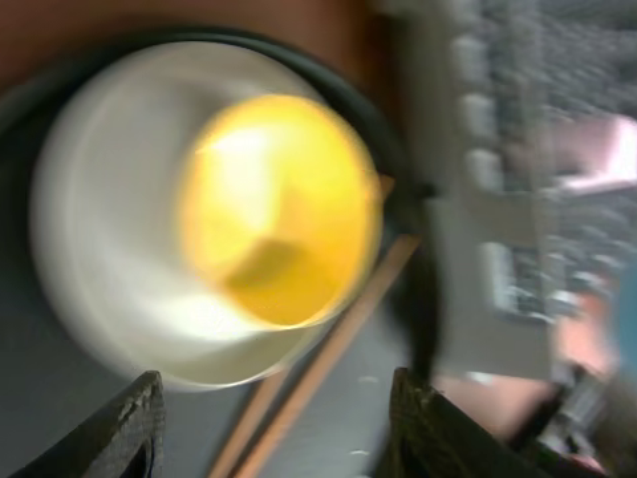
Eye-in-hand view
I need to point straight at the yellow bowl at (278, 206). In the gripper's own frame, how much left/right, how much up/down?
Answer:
left 0.001 m / down 0.030 m
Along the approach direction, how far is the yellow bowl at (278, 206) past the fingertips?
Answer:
0.186 m
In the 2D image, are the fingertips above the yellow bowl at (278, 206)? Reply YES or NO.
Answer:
NO
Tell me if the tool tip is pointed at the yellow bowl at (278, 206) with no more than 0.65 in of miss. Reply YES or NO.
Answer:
NO
